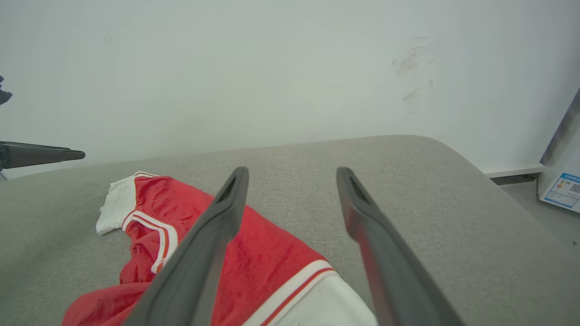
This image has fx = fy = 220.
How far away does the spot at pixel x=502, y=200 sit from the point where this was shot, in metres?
About 0.29 m.
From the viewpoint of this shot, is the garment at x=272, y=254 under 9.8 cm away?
No
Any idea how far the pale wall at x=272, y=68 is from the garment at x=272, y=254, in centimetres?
It comes to 47 cm.
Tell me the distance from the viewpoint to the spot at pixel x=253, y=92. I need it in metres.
Its depth is about 0.59 m.
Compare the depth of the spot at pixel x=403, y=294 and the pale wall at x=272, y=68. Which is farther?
Probably the pale wall at x=272, y=68.
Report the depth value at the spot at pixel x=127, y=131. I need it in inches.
Maybe 25 in.
